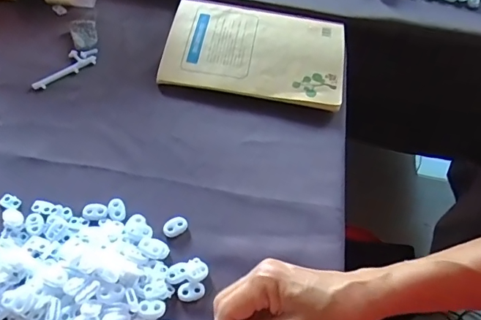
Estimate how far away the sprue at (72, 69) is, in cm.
51.2
